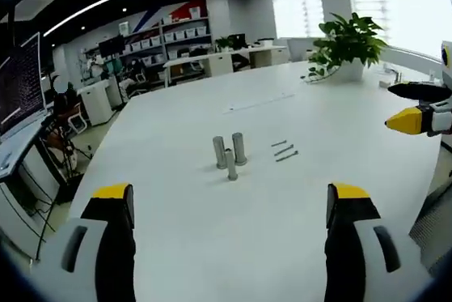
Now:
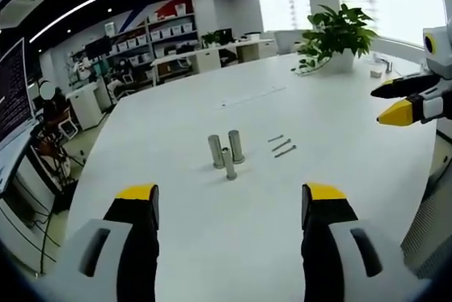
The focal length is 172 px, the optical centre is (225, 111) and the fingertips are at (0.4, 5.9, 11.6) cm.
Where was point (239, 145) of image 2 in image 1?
[242, 147]
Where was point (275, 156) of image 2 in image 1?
[276, 160]
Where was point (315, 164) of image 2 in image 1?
[318, 169]
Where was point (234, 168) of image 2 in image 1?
[235, 169]
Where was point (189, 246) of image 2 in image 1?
[186, 243]
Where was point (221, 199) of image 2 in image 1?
[221, 198]
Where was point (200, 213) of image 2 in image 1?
[200, 211]
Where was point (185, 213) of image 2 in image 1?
[185, 210]
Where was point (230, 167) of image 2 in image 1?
[232, 168]
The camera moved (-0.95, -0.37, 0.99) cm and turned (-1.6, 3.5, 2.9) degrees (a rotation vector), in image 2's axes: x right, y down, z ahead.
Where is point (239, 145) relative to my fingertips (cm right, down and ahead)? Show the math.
Same point in image 1: (242, 147)
Lens distortion: small
With the camera's turn undone = (242, 147) rotated by (1.6, -3.5, -2.9) degrees = (233, 141)
Shift in x = 233 - 239 = -6 px, too small to triangulate
Estimated depth ~ 30.4 cm
Right of the camera = (x - centre x) * depth / focal length = (239 - 225) * 30.4 / 172 = 2.5 cm
Down from the camera = (y - centre y) * depth / focal length = (145 - 111) * 30.4 / 172 = 6.0 cm
Offset = (right, down, depth) - fingertips = (2.5, 6.0, 30.4) - (0.4, 5.9, 11.6) = (2.1, 0.1, 18.8) cm
Between the fingers? no
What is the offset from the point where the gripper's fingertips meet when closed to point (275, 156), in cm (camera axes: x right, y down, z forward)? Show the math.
Same point in image 1: (276, 160)
Lens distortion: small
With the camera's turn undone = (276, 160) rotated by (1.6, -3.5, -2.9) degrees = (267, 152)
Shift in x = 267 - 275 = -8 px, too small to triangulate
Estimated depth ~ 31.2 cm
Right of the camera ~ 9.5 cm
Down from the camera ~ 8.7 cm
Offset = (right, down, depth) - fingertips = (9.5, 8.7, 31.2) - (0.4, 5.9, 11.6) = (9.1, 2.8, 19.6) cm
Between the fingers? no
